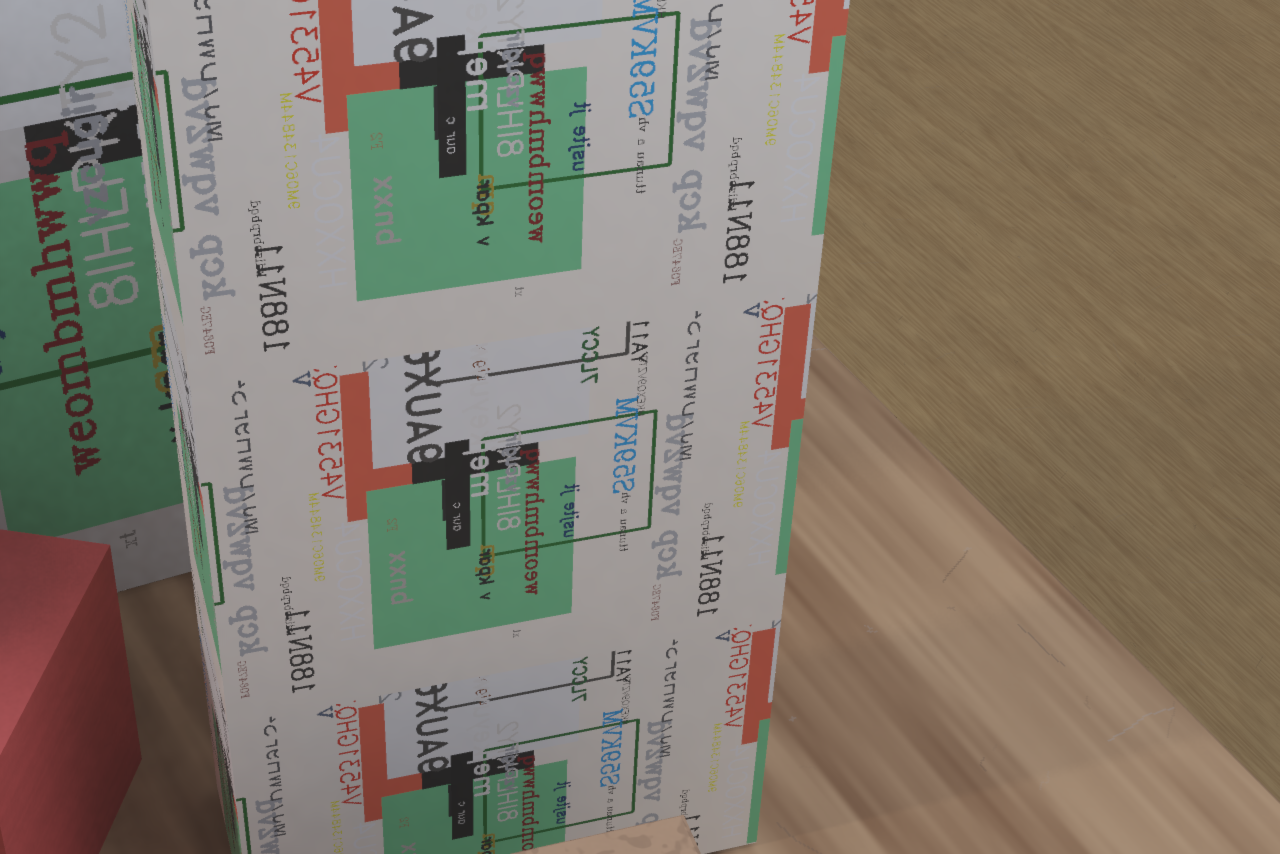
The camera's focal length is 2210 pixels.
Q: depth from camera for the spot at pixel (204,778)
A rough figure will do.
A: 39 centimeters
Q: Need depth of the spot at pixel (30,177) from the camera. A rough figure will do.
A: 36 centimeters
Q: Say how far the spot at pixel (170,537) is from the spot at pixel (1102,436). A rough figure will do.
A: 162 centimeters
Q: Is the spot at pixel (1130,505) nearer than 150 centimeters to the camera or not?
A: no
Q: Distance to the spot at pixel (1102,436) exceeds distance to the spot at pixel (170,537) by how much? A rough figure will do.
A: 155 centimeters
